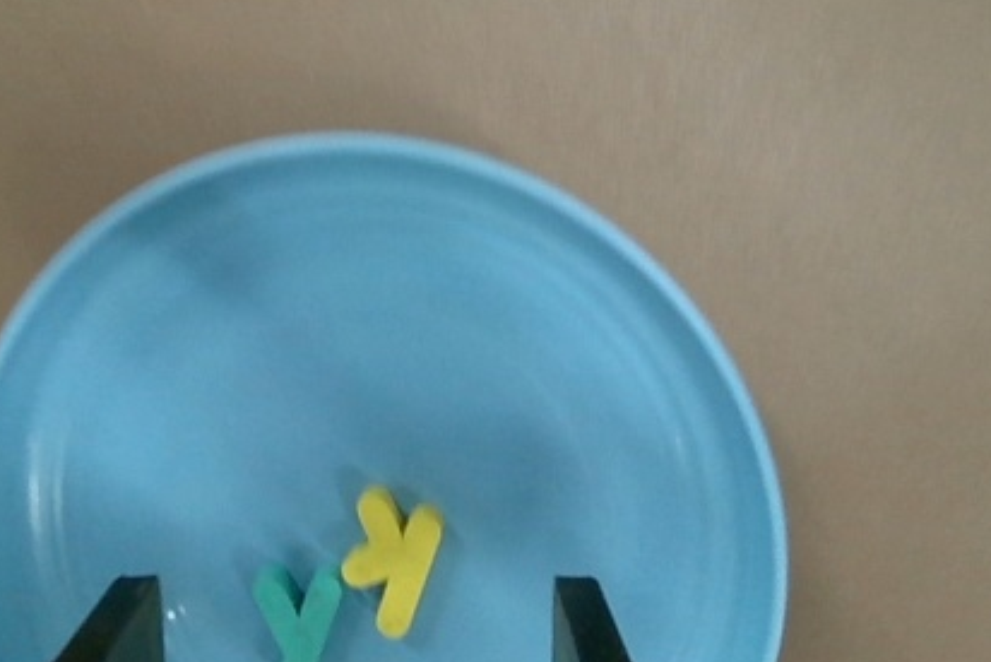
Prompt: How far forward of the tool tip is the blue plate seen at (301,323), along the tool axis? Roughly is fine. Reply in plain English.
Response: Along where the gripper points, the separation between its tips and the blue plate seen at (301,323) is 7 centimetres.

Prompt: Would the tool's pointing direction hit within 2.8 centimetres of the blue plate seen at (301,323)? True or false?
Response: false

